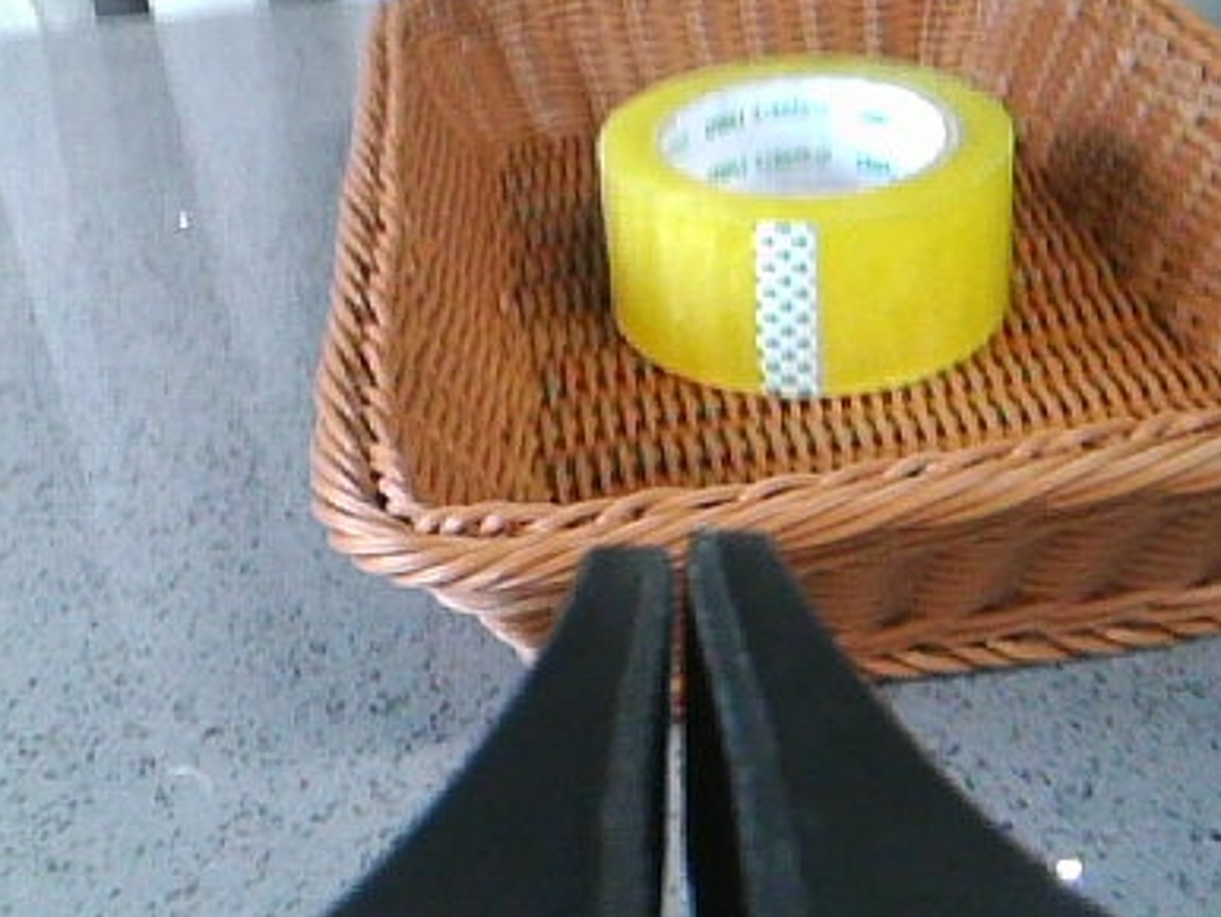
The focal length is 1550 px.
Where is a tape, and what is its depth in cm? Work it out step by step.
Location: (808, 210)
Edges: (605, 227), (1010, 227)
Size in the image = 1010 - 605 = 405 px
Physical size ≈ 10.3 cm
Depth = focal length · physical size / size in the image = 1550 · 10.3 / 405 = 39.4 cm
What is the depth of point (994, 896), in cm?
6.9
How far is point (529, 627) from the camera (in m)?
0.28
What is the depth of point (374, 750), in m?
0.30
